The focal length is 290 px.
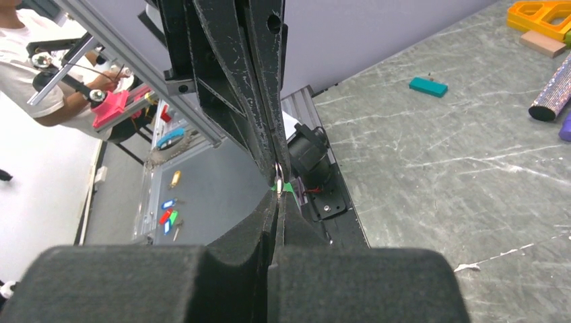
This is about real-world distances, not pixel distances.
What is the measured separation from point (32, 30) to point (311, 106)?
124.1 cm

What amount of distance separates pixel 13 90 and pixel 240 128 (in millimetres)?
1346

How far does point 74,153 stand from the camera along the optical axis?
8.714 ft

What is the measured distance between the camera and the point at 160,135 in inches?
39.93

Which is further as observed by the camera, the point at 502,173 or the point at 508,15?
the point at 508,15

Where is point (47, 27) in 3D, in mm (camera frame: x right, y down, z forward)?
(-1063, -581, 1263)

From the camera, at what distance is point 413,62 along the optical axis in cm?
68.9

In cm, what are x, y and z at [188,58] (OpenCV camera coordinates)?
(-6.4, -6.3, 18.2)

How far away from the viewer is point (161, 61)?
656 millimetres

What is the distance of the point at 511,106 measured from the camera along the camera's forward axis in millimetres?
525

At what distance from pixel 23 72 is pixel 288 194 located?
4.483 ft

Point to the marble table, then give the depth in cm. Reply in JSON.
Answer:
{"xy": [471, 155], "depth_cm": 50.9}

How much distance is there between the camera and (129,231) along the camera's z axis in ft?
6.692

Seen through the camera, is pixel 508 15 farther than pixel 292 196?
Yes

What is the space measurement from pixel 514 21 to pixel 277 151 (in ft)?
2.344

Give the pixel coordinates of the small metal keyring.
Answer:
(277, 184)

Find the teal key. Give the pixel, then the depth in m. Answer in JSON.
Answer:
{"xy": [428, 87], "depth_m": 0.616}

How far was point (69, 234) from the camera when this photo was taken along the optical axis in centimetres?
225.9

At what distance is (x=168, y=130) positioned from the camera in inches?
39.79

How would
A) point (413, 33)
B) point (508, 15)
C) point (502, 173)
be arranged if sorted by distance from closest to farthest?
point (502, 173), point (508, 15), point (413, 33)
